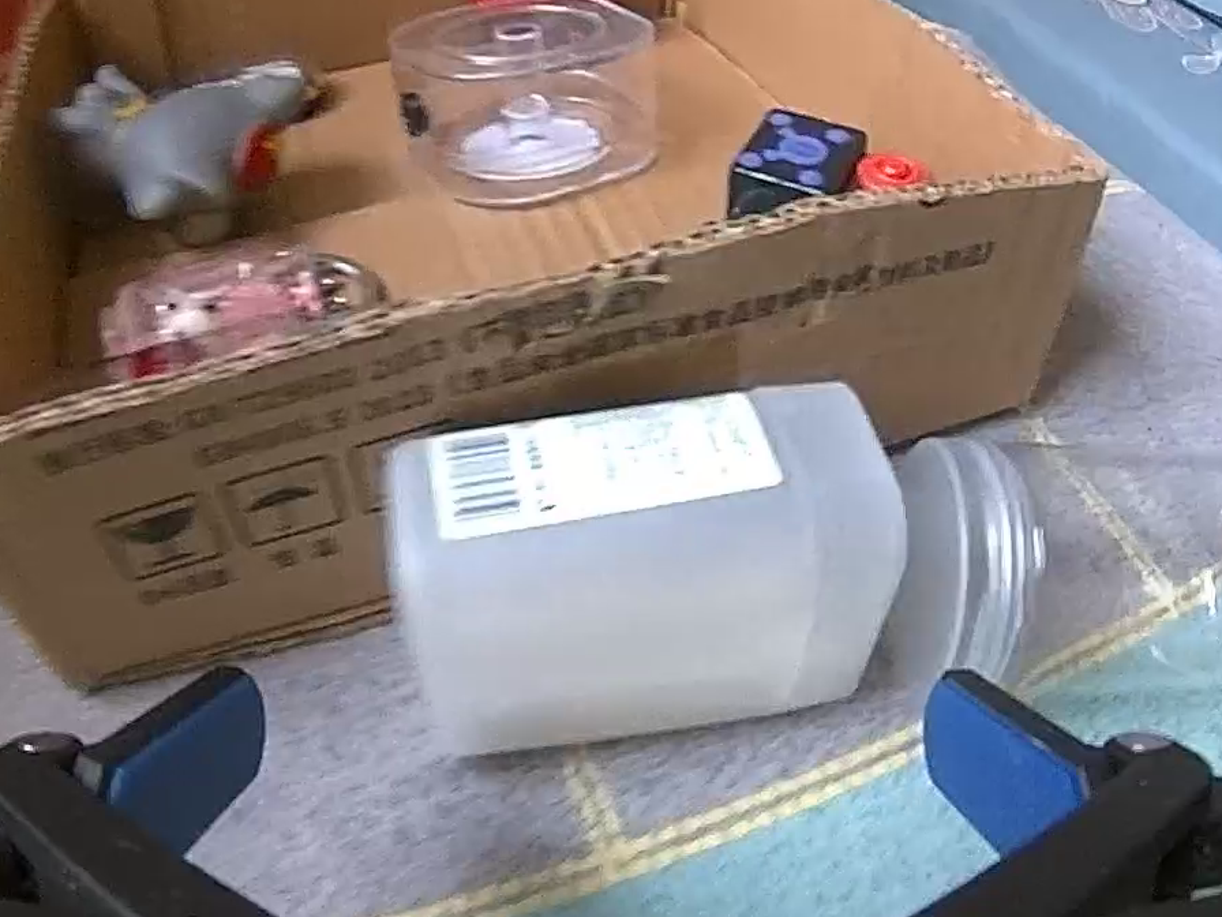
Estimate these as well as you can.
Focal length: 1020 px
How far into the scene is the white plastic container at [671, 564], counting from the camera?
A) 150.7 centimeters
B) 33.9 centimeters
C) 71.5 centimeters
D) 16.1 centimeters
D)

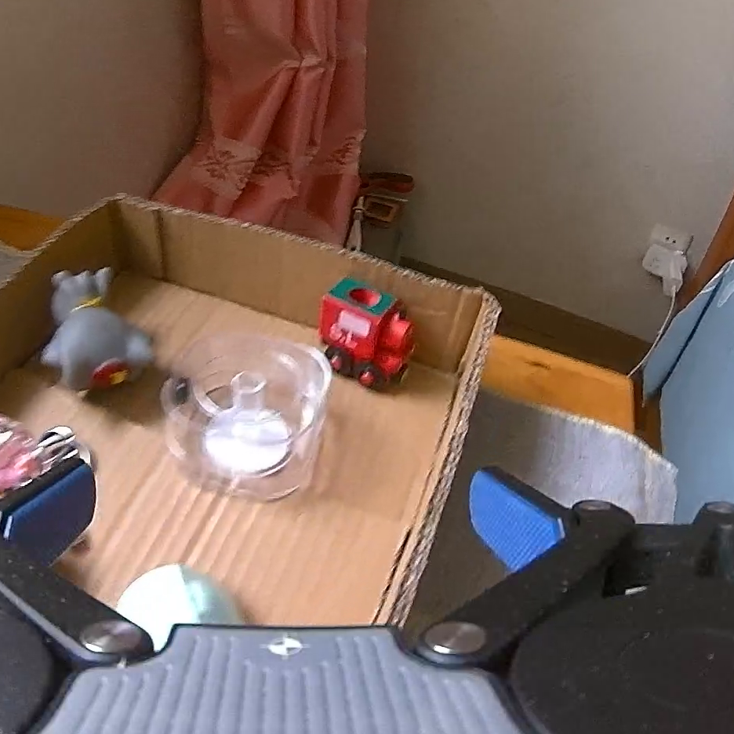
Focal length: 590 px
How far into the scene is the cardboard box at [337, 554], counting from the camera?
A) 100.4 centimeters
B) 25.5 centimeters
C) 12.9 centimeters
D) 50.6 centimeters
B)

